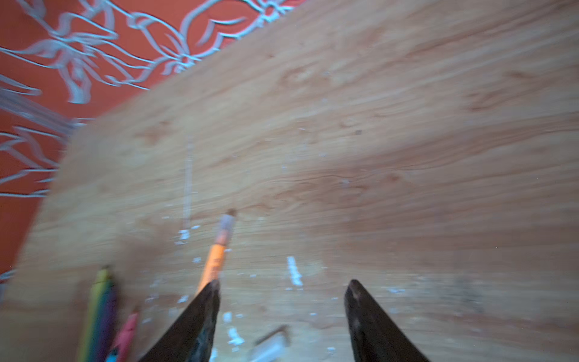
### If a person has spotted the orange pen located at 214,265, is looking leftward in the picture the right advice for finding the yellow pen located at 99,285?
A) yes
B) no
A

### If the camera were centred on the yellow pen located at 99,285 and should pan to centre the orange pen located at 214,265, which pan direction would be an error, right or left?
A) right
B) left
B

